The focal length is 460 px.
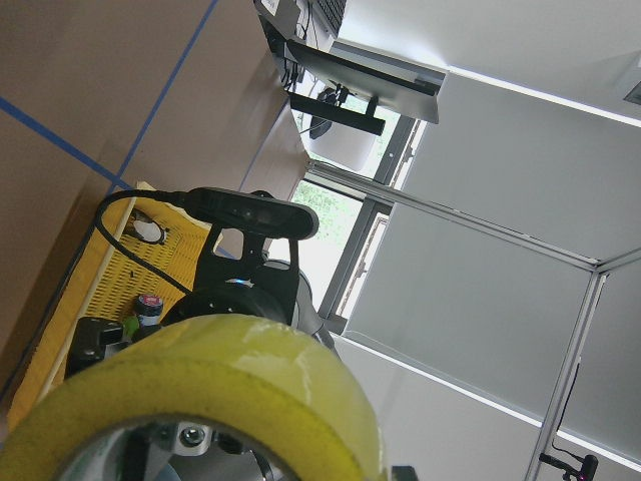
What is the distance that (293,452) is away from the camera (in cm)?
11.3

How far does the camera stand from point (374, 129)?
3.842ft

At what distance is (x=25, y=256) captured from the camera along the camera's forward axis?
1.817ft

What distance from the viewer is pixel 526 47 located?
2.39m

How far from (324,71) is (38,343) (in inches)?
29.69

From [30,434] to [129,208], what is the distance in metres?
0.52

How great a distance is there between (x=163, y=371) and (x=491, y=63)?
2927 millimetres

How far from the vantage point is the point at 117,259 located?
0.72 meters

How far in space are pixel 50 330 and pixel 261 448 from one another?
1.990 feet

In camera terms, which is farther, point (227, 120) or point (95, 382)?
point (227, 120)

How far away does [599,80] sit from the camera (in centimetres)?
244.2

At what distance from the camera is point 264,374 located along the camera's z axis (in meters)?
0.12

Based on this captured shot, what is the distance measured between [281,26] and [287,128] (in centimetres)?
25.3

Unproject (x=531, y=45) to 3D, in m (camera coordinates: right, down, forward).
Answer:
(1.074, -1.003, 2.364)

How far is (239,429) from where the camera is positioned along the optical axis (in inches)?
4.54

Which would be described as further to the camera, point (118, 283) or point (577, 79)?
point (577, 79)

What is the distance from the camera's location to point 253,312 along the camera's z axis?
28.3 centimetres

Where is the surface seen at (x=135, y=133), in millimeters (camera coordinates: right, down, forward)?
(-261, -154, 658)

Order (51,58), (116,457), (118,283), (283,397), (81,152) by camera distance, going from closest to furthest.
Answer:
(283,397), (116,457), (51,58), (81,152), (118,283)

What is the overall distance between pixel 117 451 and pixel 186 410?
0.220 ft

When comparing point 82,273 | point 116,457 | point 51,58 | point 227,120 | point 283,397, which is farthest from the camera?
point 227,120

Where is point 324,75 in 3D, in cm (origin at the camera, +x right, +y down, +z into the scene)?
(0.8, -37.7, 105.2)

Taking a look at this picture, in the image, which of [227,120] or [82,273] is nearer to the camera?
[82,273]
